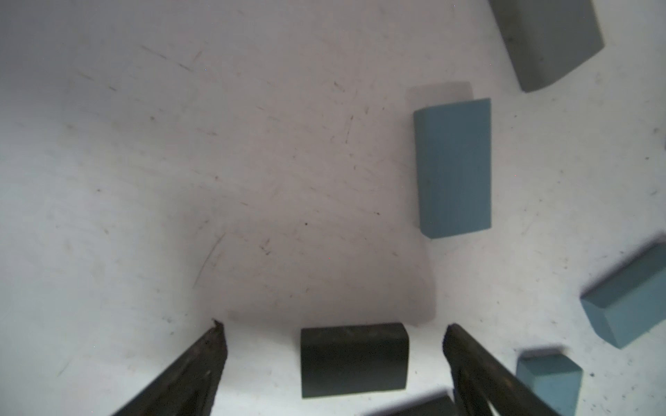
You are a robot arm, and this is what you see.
In this image, is the blue eraser seen at (451, 168) less than 6 cm from the tips of the fingers? Answer yes or no.
=> No.
From where the fingers are now, what move reaches the black eraser seen at (355, 360)? Give all three directions. Measure in centimeters. No need to be exact.
=> Right by 1 cm / down by 1 cm / back by 1 cm.
